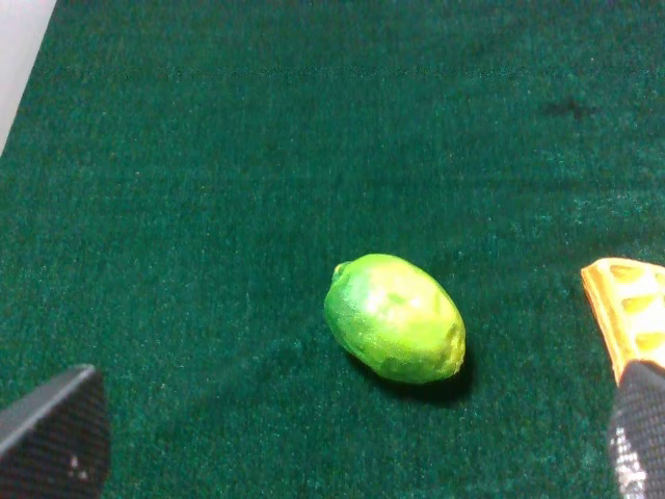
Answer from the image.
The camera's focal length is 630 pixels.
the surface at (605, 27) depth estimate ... 535 millimetres
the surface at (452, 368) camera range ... 345 millimetres
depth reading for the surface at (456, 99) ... 493 millimetres
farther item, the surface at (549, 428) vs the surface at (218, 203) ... the surface at (218, 203)
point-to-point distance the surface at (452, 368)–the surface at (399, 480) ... 67 millimetres
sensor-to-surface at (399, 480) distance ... 345 millimetres
